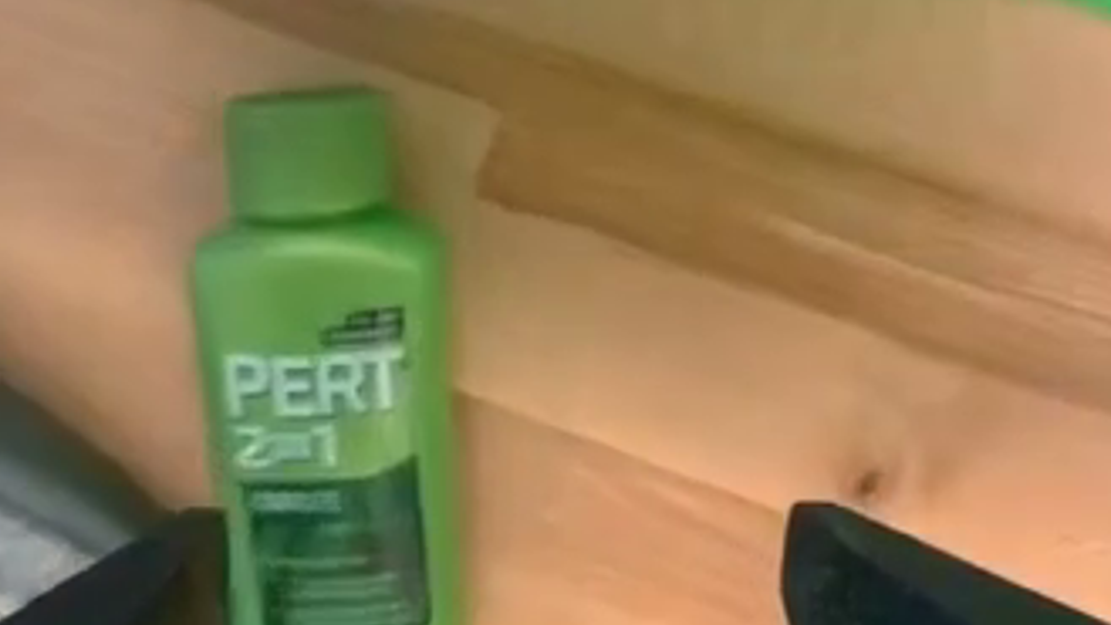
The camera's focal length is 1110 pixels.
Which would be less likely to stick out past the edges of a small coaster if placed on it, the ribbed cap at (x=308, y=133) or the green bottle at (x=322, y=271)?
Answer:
the ribbed cap
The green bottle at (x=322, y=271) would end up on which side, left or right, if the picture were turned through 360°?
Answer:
left
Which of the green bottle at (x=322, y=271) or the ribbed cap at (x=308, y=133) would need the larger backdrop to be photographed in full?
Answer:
the green bottle
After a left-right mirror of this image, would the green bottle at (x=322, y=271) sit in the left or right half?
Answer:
right
